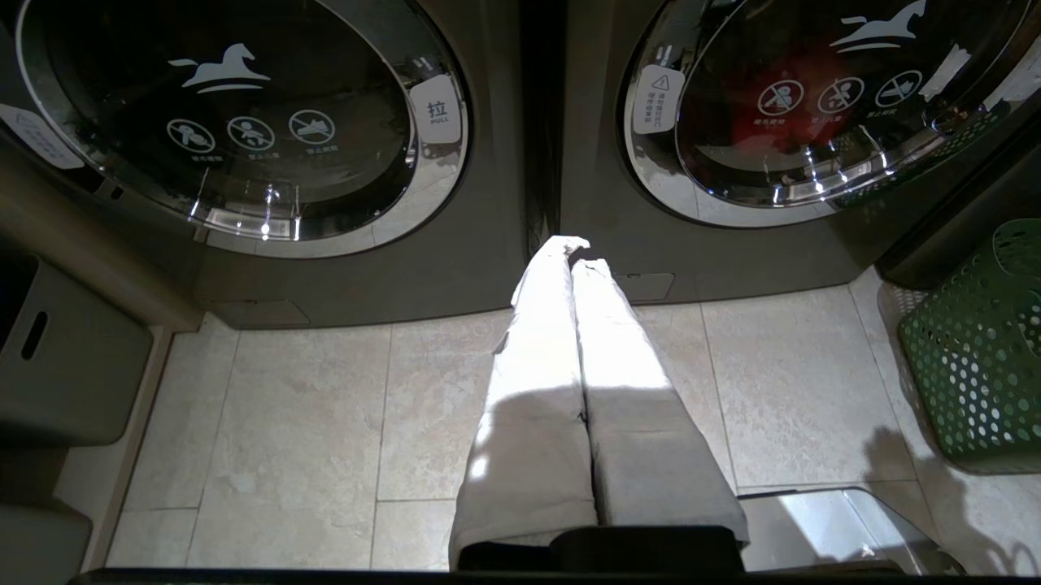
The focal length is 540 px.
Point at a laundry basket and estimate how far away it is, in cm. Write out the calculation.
Position in the image: (970, 331)
Edge pixels: (970, 259), (970, 470)
Size in pixels = 470 - 259 = 211 px
Actual size ≈ 38.0 cm
Depth = focal length * actual size / size in pixels = 540 * 38.0 / 211 = 97.3 cm
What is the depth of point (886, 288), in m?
1.17
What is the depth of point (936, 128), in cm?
74.2
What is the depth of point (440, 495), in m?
1.01
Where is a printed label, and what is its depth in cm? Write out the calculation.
Position in the image: (659, 86)
Edge pixels: (634, 96), (677, 106)
Size in pixels = sqrt((677 - 634)^2 + (106 - 96)^2) = 44 px
Actual size ≈ 5.6 cm
Depth = focal length * actual size / size in pixels = 540 * 5.6 / 44 = 68.7 cm
